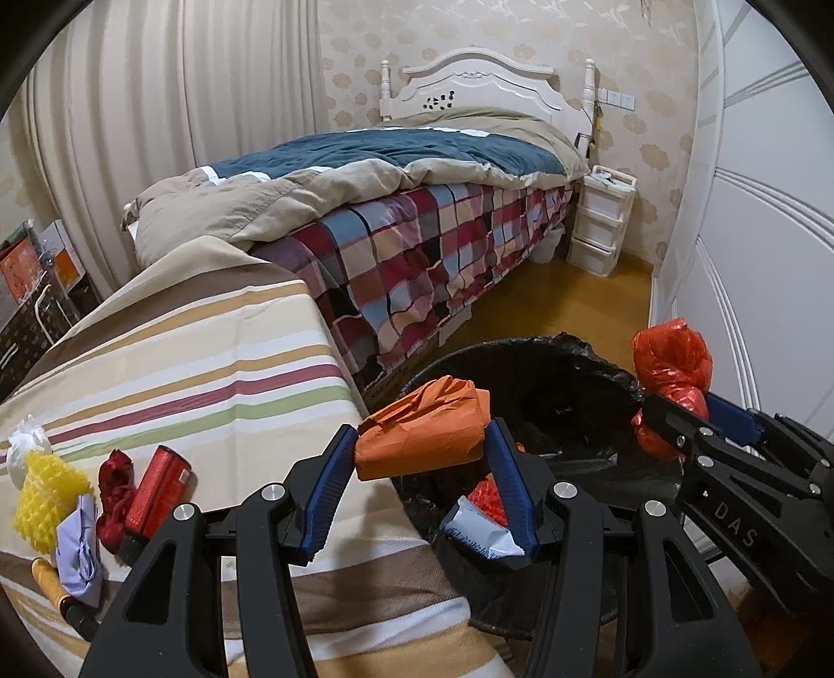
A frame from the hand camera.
The orange paper bag seen at 432,429 width (m)?
0.029 m
How far back from the lens is the orange paper bag seen at 432,429 (m)?
0.109 m
The red bag seen at 673,361 from the orange paper bag seen at 432,429, distance (m)?
0.131 m
